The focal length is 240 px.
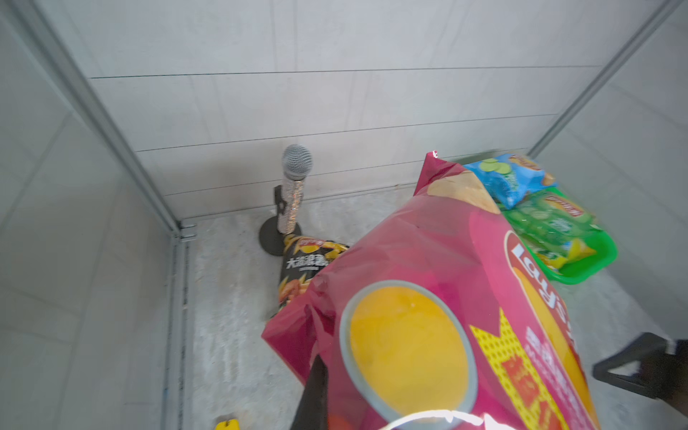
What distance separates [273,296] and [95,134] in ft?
1.308

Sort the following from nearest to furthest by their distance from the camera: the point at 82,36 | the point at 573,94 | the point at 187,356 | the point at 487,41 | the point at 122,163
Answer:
the point at 82,36 → the point at 122,163 → the point at 187,356 → the point at 487,41 → the point at 573,94

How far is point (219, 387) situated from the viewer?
0.450m

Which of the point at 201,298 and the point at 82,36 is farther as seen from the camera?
the point at 201,298

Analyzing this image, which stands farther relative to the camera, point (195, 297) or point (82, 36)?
point (195, 297)

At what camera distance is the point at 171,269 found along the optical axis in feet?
1.772

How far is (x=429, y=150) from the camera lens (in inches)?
28.47

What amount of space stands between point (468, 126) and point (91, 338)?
2.890 ft

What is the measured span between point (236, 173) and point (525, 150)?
967 mm

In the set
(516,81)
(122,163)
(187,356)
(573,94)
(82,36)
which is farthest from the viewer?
(573,94)

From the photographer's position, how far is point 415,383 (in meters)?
0.071

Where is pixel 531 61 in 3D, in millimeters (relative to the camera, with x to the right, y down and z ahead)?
(474, -370, 579)

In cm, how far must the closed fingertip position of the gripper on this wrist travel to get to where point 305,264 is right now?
42.4

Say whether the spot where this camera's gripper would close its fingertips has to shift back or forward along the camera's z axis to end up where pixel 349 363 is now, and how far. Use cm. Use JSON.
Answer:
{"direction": "back", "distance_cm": 2.5}

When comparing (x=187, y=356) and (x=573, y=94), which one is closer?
(x=187, y=356)

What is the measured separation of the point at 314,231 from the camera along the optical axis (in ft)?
2.168

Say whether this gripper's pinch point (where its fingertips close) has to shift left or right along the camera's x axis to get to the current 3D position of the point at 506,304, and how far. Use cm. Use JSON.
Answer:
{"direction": "right", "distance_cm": 8.0}

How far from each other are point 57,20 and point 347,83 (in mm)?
421

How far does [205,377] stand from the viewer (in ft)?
1.494

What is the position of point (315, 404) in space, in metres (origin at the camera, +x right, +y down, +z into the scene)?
(-0.005, 0.046, 0.066)

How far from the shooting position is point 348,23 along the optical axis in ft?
1.386

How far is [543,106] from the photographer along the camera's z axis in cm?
70.7

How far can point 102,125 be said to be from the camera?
34.8cm

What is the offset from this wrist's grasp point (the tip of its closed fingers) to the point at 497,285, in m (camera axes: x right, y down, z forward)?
(0.079, -0.024, 0.021)

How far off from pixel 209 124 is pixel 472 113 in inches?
25.99

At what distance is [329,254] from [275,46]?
37.8 cm

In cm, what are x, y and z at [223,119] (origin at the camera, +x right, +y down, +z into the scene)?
(-22.3, -19.9, 48.2)
